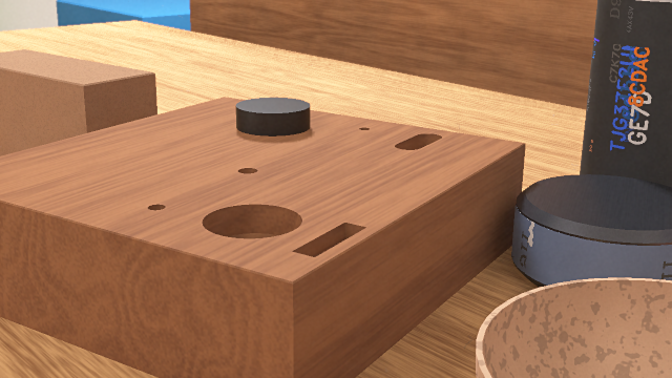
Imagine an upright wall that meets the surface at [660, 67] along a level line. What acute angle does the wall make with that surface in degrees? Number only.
0
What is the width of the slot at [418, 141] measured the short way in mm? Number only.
13
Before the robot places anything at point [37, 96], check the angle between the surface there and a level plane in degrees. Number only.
90
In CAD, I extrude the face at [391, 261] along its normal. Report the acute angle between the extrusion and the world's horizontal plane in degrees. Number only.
0
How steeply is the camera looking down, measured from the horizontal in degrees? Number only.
18
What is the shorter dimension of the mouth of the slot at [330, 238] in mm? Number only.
9
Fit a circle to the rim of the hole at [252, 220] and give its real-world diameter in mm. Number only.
36
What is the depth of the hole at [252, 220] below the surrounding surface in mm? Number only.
12
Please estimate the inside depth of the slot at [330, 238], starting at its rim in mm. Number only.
7
